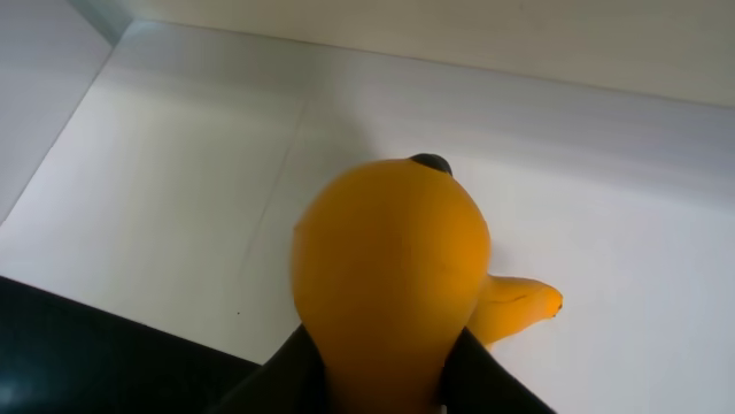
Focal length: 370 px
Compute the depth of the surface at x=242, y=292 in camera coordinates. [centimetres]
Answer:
19.3
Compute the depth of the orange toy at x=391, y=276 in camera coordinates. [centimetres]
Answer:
7.4
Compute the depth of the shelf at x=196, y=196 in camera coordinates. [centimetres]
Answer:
21.7
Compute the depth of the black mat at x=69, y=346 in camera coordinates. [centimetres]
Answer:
19.6
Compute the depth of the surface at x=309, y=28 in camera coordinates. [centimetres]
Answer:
23.7
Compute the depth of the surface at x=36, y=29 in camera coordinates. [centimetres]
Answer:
21.8
